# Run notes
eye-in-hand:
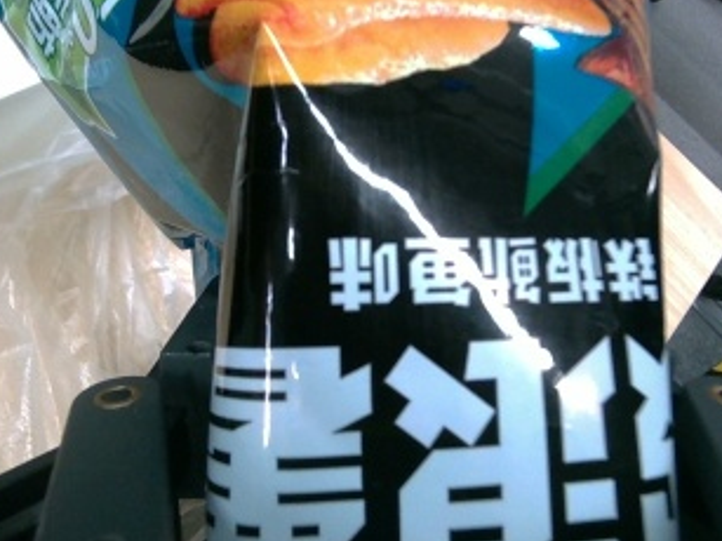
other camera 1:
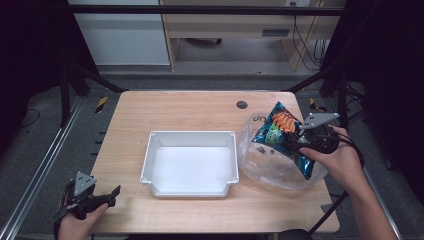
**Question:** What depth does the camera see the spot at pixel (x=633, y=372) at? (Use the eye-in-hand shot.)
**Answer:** 62 mm.

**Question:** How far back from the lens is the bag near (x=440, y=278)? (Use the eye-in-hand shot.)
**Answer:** 59 mm.

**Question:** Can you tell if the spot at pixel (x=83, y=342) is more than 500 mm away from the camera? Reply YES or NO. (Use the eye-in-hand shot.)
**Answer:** NO.

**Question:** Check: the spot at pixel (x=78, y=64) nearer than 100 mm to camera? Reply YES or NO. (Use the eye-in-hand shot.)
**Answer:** YES.

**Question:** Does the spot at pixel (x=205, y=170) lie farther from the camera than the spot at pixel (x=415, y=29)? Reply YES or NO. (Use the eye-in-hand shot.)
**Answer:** YES.

